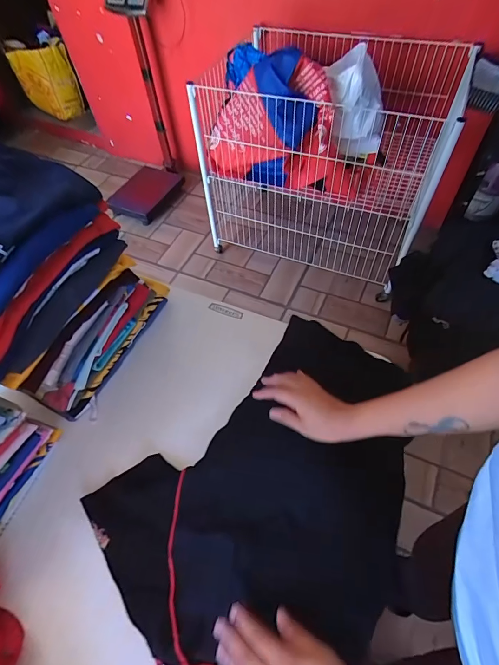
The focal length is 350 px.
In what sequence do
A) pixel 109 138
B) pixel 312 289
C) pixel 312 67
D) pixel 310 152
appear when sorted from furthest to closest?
pixel 109 138, pixel 312 289, pixel 310 152, pixel 312 67

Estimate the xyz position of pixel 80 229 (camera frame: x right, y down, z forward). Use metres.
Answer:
(-0.233, -0.142, 0.479)

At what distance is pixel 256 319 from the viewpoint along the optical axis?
28.30 inches

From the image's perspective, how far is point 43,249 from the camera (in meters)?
0.445

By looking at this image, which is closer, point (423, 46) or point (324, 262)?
point (423, 46)

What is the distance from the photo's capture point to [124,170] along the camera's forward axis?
231.1 centimetres

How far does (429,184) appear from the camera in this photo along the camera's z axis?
1.140 metres

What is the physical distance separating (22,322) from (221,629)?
17.30 inches

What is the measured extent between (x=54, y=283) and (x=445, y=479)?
4.194 feet

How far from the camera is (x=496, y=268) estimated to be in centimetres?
99.4

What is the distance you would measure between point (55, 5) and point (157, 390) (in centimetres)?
236.0

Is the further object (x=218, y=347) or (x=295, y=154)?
(x=295, y=154)

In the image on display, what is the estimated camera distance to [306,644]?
36.5 centimetres

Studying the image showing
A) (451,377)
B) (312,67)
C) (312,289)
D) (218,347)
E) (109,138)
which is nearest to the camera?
(451,377)

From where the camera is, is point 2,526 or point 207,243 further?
point 207,243

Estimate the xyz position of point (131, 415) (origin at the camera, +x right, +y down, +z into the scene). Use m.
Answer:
(-0.212, 0.149, 0.626)

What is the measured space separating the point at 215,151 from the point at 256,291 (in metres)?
0.628

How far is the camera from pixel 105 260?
527 millimetres

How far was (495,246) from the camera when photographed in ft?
3.451

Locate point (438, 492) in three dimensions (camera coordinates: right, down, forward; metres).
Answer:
(0.624, 0.529, 1.148)

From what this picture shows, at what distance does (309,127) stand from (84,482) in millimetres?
1222

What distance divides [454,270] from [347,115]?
64.7 cm

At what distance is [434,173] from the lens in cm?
111.5
